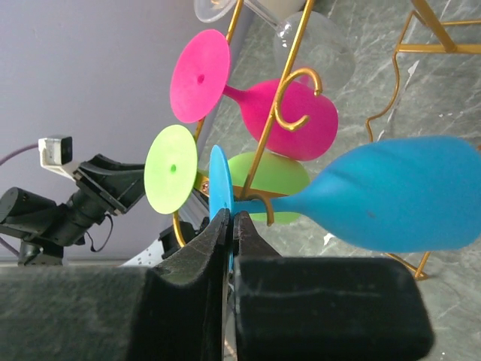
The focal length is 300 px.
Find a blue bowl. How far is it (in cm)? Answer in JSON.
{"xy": [391, 195], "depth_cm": 17.5}
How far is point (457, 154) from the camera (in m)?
0.185
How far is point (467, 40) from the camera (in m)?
0.398
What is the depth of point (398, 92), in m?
0.459
